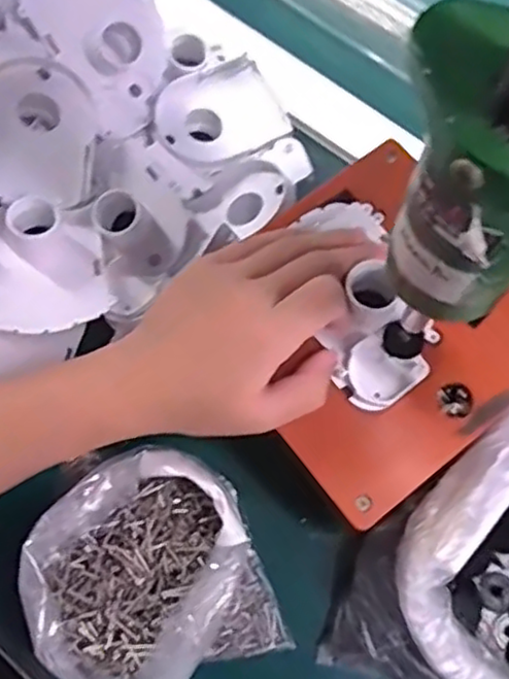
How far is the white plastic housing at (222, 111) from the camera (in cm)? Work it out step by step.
Edge pixels: (161, 139), (269, 86)
Actual size: about 7.7 cm
Size in the image = sqrt((269 - 161)^2 + (139 - 86)^2) = 120 px
Focal length: about 720 px
Distance = focal length * actual size / size in the image = 720 * 7.7 / 120 = 46.2 cm
